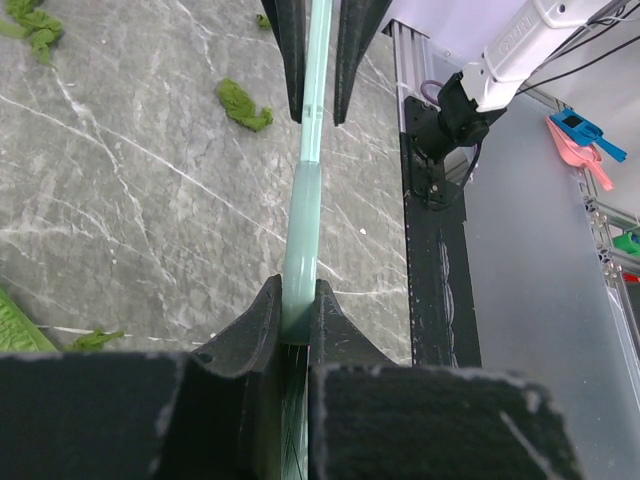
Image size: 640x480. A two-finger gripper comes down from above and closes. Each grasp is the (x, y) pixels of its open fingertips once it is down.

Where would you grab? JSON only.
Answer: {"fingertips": [[212, 92], [275, 124]]}

